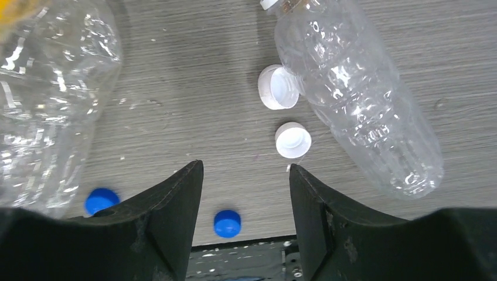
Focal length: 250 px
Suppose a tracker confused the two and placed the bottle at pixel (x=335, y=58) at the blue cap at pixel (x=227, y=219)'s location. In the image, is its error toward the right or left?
left
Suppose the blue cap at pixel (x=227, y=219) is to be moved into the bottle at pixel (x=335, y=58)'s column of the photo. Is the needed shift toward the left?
no
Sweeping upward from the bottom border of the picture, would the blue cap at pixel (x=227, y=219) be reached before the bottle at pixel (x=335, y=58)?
yes
